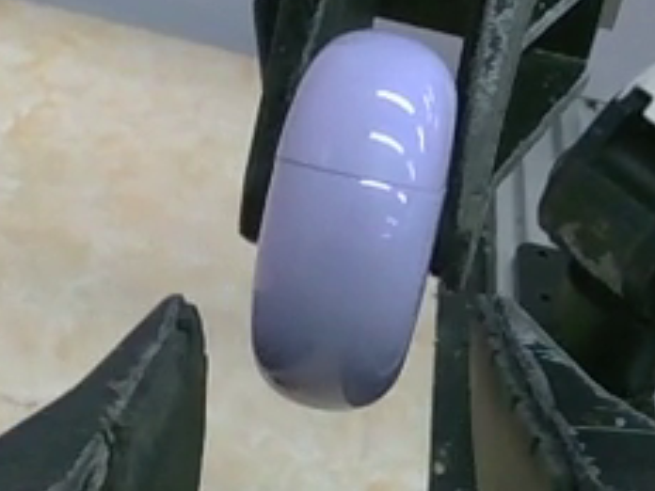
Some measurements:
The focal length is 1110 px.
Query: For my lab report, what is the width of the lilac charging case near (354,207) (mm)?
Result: Roughly 20 millimeters
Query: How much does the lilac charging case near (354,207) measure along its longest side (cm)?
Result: Roughly 5 centimeters
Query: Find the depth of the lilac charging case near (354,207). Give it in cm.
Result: Roughly 12 centimeters
